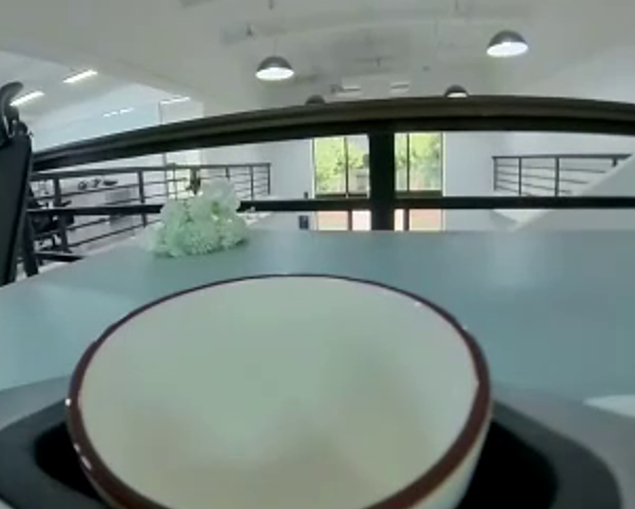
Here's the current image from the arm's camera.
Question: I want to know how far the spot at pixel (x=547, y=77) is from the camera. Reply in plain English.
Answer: Roughly 415 centimetres.

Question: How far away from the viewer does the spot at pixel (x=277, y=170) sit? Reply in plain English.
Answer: 777 centimetres, roughly.

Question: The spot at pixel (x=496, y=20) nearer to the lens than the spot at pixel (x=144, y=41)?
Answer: no

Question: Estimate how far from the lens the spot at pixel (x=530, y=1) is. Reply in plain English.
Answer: Approximately 346 centimetres.

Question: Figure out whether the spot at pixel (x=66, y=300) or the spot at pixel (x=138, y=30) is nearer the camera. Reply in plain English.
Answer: Should be the spot at pixel (x=66, y=300).

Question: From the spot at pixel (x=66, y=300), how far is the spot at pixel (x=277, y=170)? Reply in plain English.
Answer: Roughly 782 centimetres.

